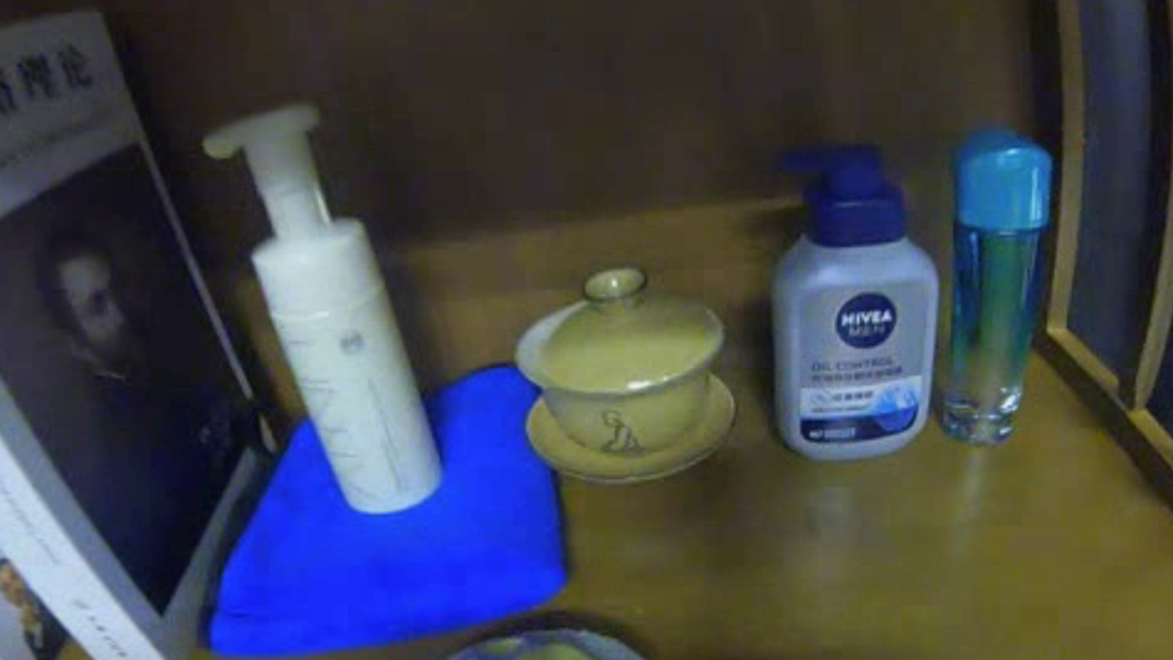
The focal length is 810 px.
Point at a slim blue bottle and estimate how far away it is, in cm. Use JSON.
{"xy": [998, 169], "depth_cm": 22.7}
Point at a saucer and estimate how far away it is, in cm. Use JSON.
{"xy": [593, 465], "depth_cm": 32.6}
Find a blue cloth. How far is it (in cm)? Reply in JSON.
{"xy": [339, 577], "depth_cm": 28.8}
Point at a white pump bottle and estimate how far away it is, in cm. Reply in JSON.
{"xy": [319, 268], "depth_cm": 27.7}
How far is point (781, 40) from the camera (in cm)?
29.2
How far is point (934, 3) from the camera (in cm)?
26.5
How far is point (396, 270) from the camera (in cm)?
38.3
